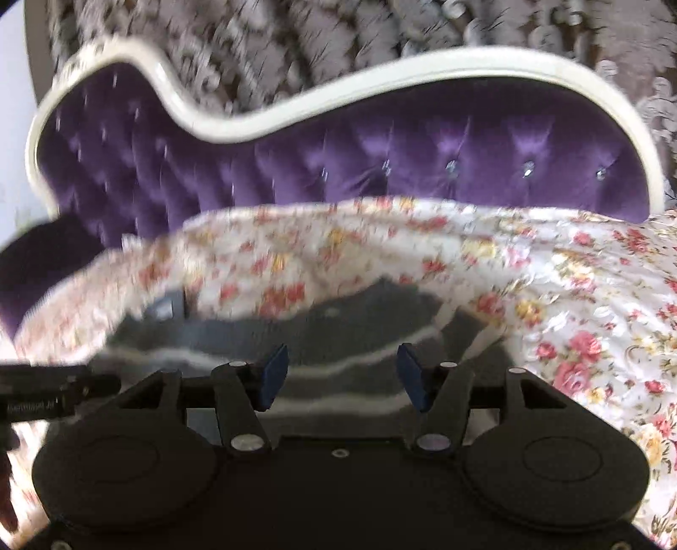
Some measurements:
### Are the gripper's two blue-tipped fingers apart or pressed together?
Apart, with a gap between them

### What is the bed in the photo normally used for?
It is used for sleeping or resting on.

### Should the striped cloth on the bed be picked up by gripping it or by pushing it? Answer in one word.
Gripping

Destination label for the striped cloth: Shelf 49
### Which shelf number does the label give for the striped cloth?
Shelf 49

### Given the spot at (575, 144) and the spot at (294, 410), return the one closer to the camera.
spot at (294, 410)

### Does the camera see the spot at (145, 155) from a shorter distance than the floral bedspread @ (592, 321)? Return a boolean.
false

